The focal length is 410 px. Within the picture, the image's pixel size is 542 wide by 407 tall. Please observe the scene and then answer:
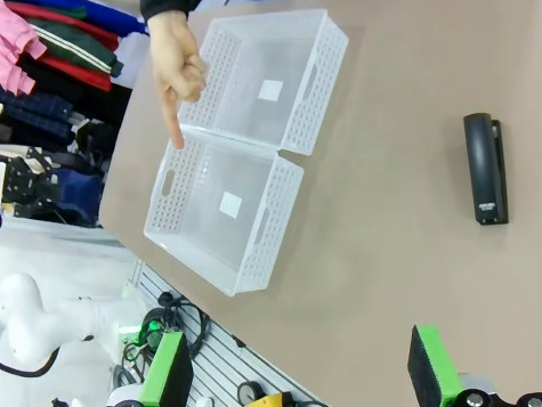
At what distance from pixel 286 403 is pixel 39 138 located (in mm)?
1826

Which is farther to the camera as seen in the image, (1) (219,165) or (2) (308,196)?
(1) (219,165)

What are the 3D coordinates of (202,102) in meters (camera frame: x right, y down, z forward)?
(-0.130, -0.192, 0.765)

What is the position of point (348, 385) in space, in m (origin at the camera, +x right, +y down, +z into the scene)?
(0.100, 0.238, 0.499)

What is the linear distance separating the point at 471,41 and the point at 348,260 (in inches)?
12.99

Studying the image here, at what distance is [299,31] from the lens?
631mm

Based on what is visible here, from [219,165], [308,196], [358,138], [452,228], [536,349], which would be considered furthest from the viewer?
[219,165]

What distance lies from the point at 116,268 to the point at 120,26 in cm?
130.0

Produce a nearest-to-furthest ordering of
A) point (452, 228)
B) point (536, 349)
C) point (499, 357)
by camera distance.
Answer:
point (536, 349) < point (499, 357) < point (452, 228)

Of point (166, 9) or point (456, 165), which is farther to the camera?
point (166, 9)

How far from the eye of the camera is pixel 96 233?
95.82 inches

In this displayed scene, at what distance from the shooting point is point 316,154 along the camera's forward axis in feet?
1.982

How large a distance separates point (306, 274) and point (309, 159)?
16.9 centimetres

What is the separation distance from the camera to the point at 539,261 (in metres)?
0.367

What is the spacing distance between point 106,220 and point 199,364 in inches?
17.87

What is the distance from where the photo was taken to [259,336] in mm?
622

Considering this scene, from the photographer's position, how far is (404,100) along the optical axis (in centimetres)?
51.5

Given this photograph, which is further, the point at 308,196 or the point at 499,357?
the point at 308,196

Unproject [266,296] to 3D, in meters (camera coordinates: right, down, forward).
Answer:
(-0.008, 0.143, 0.624)

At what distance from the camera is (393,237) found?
49.5 cm

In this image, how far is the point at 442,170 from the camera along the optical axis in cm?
46.5

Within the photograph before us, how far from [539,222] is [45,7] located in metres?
2.091

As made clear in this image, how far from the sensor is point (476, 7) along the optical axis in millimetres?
457
